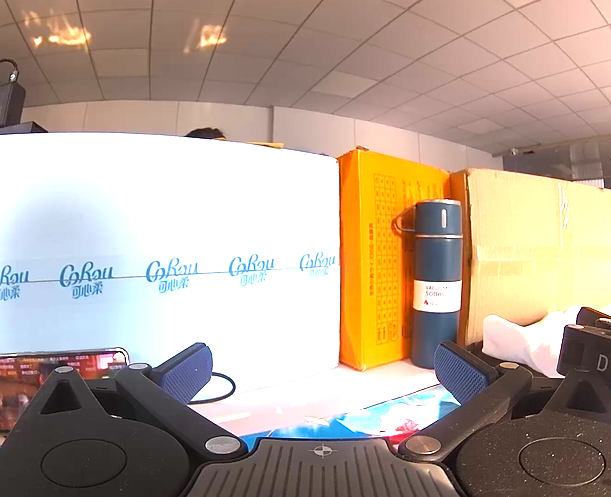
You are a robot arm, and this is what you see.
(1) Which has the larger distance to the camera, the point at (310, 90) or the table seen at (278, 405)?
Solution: the point at (310, 90)
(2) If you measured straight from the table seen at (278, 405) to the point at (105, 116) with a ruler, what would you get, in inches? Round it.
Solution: 163 inches
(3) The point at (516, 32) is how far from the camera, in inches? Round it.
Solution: 77 inches
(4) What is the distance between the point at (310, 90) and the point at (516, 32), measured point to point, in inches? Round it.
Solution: 90 inches
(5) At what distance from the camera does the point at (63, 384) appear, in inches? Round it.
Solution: 3 inches
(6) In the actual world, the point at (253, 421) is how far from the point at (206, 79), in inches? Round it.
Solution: 142 inches
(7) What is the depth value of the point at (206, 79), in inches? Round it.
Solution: 124 inches
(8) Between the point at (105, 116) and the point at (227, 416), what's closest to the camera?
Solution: the point at (227, 416)
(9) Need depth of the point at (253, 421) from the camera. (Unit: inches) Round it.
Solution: 11 inches
